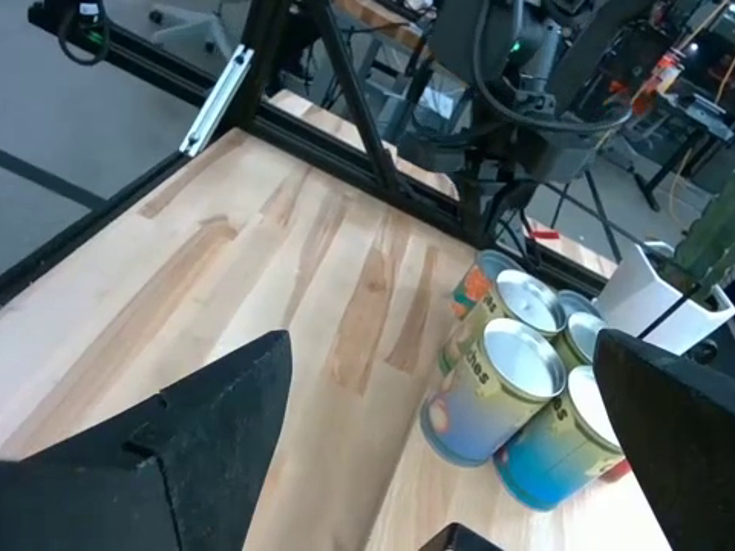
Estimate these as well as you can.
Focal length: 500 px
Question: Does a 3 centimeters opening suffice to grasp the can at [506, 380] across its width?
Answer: no

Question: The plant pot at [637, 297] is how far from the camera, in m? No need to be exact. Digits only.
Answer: 0.59

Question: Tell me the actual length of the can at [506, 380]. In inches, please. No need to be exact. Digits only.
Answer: 5

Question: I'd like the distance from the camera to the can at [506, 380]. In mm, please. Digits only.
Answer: 329

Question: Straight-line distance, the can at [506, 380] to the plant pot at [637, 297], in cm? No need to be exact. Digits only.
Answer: 34

